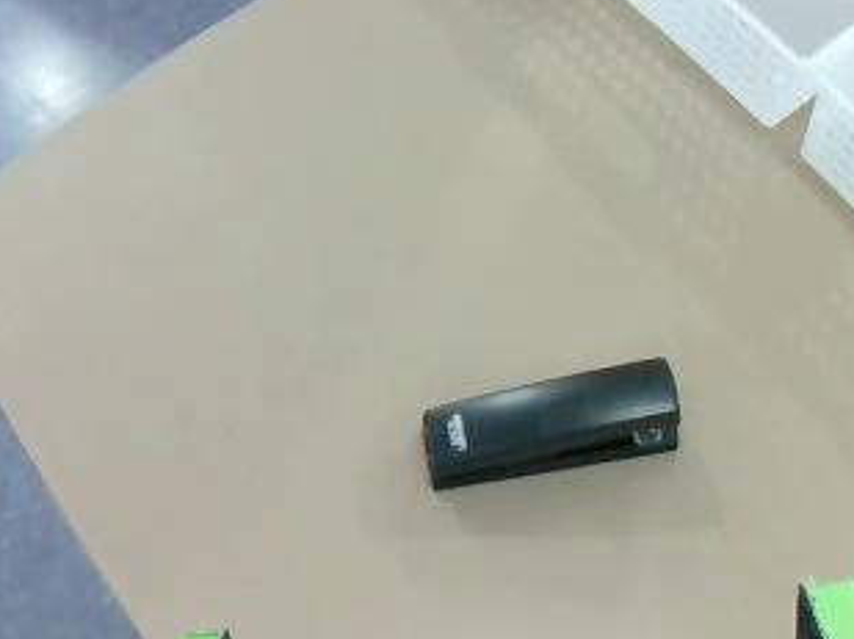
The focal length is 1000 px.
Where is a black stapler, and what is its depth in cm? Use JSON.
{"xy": [614, 413], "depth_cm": 43.2}
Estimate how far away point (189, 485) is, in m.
0.47
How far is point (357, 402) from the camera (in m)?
0.49
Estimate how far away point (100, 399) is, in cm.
49.0
